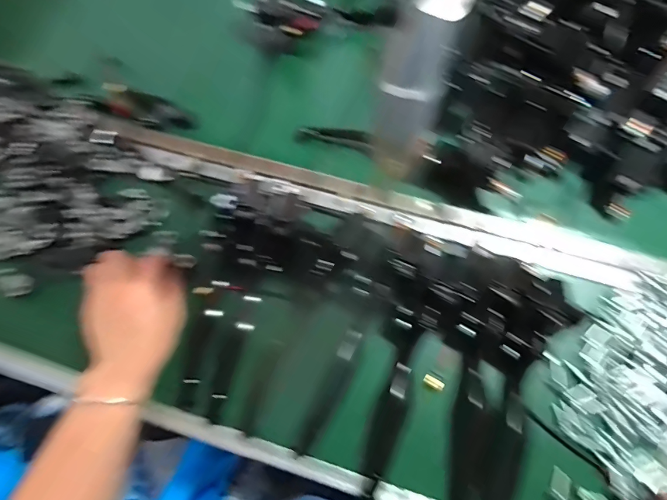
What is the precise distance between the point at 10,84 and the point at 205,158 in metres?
0.302

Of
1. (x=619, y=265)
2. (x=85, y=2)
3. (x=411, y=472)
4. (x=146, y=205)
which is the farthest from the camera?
(x=85, y=2)

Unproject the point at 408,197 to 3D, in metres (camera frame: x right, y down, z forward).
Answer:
(0.086, -0.060, 0.430)

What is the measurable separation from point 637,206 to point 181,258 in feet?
1.698

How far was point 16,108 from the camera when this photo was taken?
53.2cm

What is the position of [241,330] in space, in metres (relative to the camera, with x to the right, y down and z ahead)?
(-0.095, 0.084, 0.405)

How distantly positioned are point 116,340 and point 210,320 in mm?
84

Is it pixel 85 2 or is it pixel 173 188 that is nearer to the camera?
pixel 173 188

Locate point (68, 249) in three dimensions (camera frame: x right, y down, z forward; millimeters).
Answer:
(-299, -1, 452)

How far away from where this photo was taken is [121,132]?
53.9cm

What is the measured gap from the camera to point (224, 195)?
1.503ft

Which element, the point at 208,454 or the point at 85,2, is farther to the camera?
the point at 85,2

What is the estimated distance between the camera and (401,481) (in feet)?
1.140

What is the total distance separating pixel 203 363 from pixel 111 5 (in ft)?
2.206

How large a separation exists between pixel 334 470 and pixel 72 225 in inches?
15.54

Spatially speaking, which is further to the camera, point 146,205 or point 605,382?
point 146,205

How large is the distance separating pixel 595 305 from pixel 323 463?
0.316m

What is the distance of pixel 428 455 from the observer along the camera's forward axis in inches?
13.96

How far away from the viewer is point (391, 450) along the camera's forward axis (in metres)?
0.356

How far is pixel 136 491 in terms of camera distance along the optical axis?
1.779ft

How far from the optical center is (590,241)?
401 millimetres

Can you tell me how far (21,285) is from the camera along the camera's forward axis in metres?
0.448

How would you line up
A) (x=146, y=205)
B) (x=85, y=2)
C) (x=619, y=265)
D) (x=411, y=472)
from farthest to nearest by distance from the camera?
(x=85, y=2) > (x=146, y=205) > (x=619, y=265) > (x=411, y=472)
